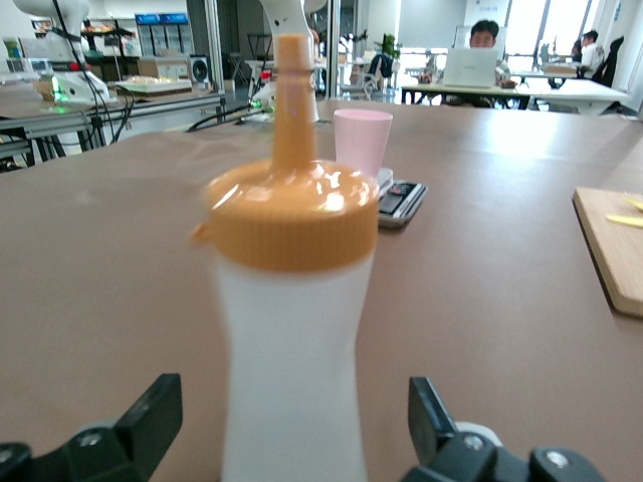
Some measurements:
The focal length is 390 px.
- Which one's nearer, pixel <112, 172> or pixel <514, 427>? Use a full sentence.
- Of pixel <112, 172> and pixel <514, 427>, nearest the camera position is pixel <514, 427>.
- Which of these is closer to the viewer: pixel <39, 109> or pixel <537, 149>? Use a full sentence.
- From the camera's viewpoint, the closer of pixel <39, 109> and pixel <537, 149> is pixel <537, 149>.
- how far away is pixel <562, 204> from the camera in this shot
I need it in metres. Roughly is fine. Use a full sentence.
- The distance between the lens and pixel <562, 204> is 0.57 m.
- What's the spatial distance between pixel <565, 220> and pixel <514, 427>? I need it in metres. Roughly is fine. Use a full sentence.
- Pixel <514, 427> lies at a distance from pixel <565, 220> of about 0.38 m.
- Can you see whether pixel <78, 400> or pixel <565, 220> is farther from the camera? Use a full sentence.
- Between pixel <78, 400> and pixel <565, 220>, the object deeper in the scene is pixel <565, 220>.
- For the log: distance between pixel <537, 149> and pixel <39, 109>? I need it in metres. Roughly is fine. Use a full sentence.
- The vector from pixel <537, 149> to pixel <39, 109> has a length of 1.60 m.
